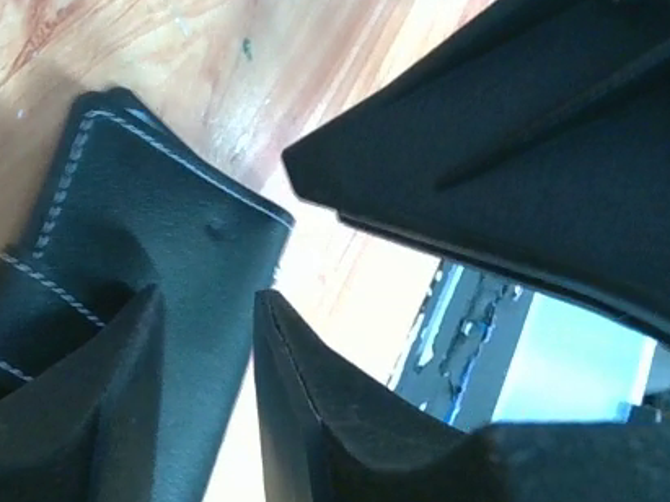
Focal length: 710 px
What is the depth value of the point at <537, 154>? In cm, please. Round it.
13cm
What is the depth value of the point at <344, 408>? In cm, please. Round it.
8cm
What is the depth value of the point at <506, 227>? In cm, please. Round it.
13cm
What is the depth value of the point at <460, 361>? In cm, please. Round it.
35cm
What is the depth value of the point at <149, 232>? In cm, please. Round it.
15cm
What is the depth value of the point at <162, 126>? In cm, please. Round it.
16cm
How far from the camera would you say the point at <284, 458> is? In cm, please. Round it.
9cm
